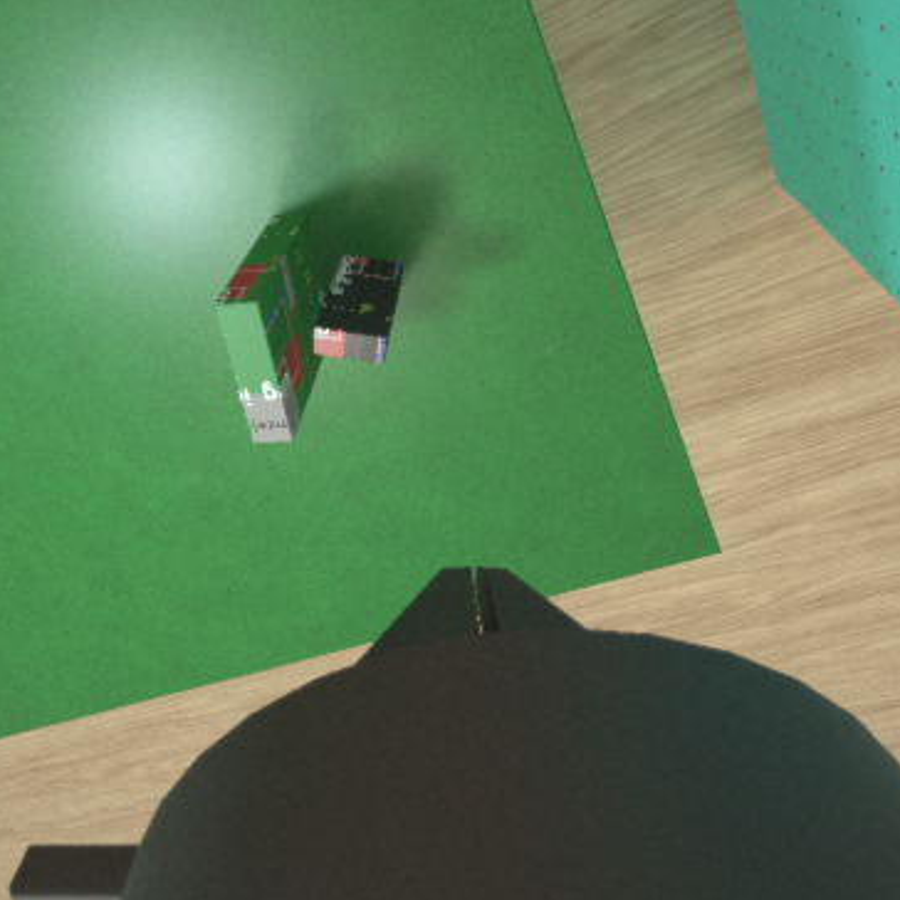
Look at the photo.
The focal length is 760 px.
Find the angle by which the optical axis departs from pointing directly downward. 36 deg
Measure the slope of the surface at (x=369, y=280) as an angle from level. 90 deg
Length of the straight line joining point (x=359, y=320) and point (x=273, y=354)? 7 centimetres
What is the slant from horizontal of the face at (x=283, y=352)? 89 deg
